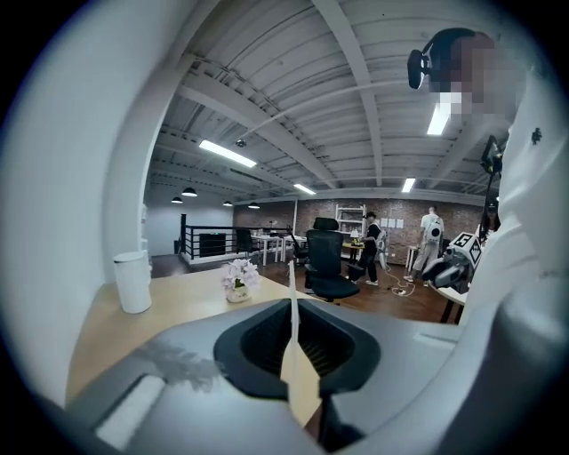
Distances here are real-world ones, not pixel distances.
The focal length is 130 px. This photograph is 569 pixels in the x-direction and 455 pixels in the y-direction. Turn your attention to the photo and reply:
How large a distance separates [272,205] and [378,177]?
413.8 cm

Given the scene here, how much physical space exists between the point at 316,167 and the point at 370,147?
1.373 m

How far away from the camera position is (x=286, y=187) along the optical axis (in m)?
5.007

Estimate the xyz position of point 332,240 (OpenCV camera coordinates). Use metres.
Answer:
(0.544, 0.122, 1.608)

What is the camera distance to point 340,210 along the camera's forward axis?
449.4 cm

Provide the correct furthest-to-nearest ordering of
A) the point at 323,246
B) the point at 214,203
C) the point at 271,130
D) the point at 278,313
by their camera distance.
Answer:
the point at 214,203 → the point at 271,130 → the point at 323,246 → the point at 278,313

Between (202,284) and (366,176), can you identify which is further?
(366,176)

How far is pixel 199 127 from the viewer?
2.003 m

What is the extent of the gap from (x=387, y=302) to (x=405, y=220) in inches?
127.36

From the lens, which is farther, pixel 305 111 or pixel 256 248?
pixel 256 248

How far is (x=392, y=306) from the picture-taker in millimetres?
1570

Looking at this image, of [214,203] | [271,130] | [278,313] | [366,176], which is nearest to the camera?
[278,313]

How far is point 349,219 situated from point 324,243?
10.764 ft

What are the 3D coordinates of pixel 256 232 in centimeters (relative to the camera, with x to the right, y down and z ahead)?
(-86.1, 5.1, 362.1)

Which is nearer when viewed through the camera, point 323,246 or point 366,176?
point 323,246

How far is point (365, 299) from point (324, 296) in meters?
1.237

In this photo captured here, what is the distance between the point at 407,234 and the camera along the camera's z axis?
11.456 ft

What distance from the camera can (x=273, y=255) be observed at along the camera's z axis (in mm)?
4361

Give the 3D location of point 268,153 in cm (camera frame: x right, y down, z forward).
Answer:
(-47.5, -194.0, 307.6)

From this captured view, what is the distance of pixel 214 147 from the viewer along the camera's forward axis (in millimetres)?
1887

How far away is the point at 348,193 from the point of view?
436.5cm

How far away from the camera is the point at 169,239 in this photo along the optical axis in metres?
4.019

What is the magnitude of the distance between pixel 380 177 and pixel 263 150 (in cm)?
308.6
